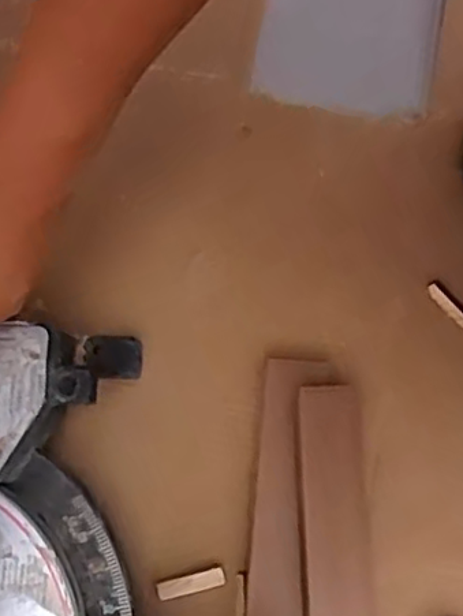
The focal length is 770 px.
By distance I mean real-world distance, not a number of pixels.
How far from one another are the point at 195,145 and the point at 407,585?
1.237 feet

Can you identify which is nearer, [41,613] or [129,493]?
[41,613]

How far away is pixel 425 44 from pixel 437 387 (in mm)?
283

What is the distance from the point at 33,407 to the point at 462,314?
32.7 cm

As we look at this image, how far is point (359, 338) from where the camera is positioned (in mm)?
588

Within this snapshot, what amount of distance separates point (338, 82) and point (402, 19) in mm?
71

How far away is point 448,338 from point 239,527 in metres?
0.215

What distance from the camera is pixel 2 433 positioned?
0.513 metres

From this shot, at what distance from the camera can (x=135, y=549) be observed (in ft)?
1.864

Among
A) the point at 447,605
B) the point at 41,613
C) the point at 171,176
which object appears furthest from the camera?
the point at 171,176

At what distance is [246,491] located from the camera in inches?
22.88

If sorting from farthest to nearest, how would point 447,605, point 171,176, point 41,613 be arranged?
point 171,176 > point 447,605 > point 41,613

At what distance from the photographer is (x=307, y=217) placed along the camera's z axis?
1.973 feet

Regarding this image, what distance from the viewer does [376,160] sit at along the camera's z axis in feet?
2.035

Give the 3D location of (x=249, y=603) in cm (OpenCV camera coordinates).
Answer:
(1.3, 21.3, 55.4)

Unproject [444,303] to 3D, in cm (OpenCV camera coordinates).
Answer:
(16.5, -0.3, 59.4)

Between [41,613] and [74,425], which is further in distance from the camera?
[74,425]

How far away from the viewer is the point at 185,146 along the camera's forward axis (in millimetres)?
629

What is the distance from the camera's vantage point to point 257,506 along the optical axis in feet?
1.866

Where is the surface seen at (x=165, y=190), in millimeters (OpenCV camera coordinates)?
(-53, -95, 621)

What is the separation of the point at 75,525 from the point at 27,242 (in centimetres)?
20.2

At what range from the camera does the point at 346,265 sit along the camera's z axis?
0.591 m

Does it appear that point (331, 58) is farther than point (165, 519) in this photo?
Yes
